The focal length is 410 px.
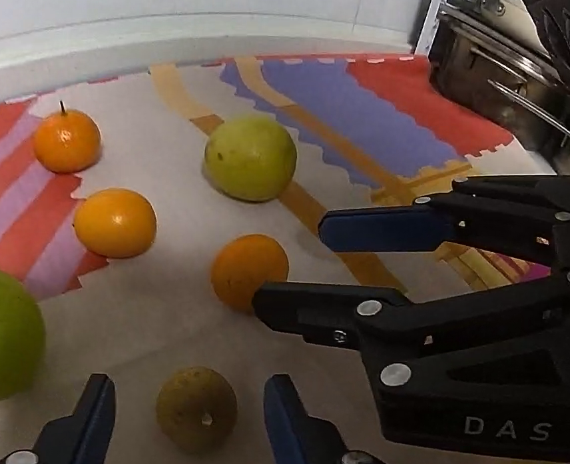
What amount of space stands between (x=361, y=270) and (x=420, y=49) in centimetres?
44.9

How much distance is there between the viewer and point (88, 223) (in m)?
0.164

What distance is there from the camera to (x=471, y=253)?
0.866ft

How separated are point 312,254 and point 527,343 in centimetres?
14.7

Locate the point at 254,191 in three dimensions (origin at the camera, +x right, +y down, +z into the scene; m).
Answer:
(-0.016, -0.022, 0.221)

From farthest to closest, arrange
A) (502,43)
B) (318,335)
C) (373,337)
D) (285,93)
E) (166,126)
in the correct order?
1. (502,43)
2. (285,93)
3. (166,126)
4. (318,335)
5. (373,337)

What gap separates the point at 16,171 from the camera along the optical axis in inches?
8.23

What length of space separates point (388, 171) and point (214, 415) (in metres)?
0.243

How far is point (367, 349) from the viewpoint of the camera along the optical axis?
0.102m

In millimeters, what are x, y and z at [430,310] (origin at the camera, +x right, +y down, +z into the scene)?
(38, 18, 98)

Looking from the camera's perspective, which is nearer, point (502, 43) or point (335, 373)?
point (335, 373)

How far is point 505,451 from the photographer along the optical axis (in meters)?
0.070

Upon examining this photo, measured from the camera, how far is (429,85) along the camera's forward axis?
1.741 feet

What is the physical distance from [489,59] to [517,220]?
16.35 inches

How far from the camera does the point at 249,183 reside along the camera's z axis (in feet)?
0.708

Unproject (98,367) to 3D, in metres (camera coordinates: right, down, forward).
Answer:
(-0.070, 0.051, 0.138)

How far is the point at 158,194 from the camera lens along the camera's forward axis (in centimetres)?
22.3

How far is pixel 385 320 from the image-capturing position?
0.102 meters

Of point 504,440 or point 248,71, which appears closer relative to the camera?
point 504,440

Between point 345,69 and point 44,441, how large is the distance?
471 millimetres

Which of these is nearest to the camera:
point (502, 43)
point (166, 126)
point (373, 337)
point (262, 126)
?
point (373, 337)
